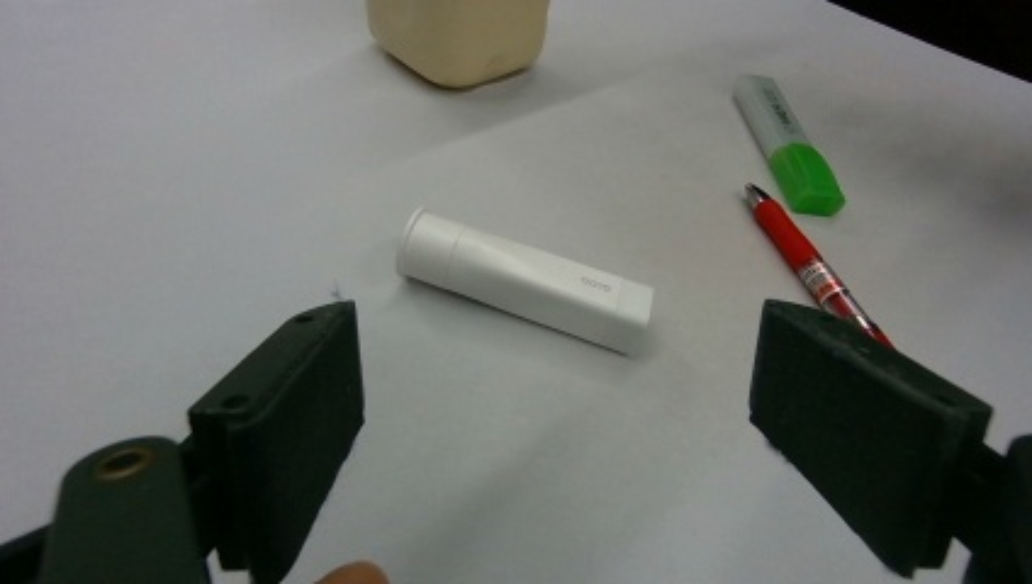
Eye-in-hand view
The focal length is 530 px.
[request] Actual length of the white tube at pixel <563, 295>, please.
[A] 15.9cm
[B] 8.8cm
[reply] B
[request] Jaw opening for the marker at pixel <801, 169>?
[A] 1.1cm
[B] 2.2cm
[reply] B
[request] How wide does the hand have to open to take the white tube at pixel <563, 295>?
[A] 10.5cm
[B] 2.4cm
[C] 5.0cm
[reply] B
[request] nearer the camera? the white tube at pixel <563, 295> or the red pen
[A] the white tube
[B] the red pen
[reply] A
